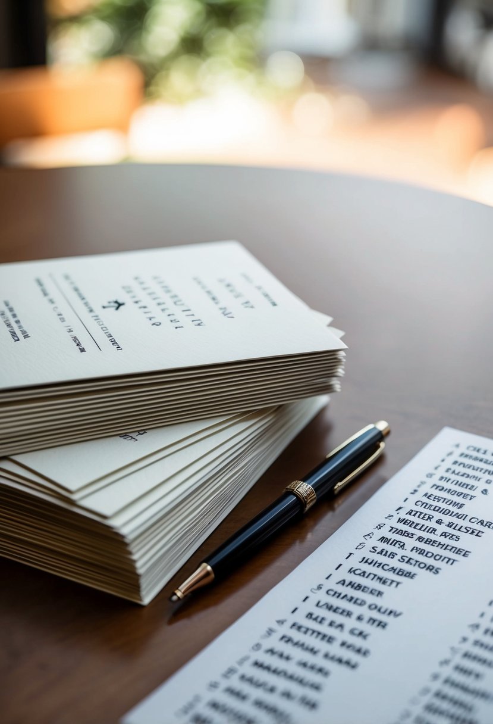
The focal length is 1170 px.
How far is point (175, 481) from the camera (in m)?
0.473
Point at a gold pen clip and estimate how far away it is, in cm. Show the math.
Position in the image: (360, 468)
Opposite edges: (334, 492), (385, 445)
Apparent size = sqrt((385 - 334)**2 + (492 - 445)**2) = 69 px
Physical size ~ 3.2 cm
Distance = focal length * physical size / apparent size = 1170 * 3.2 / 69 = 54.3 cm
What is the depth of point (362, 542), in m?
0.490
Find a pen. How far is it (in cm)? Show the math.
Position in the image: (291, 505)
Opposite edges: (170, 600), (389, 428)
Apparent size = sqrt((389 - 170)**2 + (600 - 428)**2) = 278 px
Physical size ~ 12.0 cm
Distance = focal length * physical size / apparent size = 1170 * 12.0 / 278 = 50.5 cm
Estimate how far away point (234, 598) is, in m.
0.464
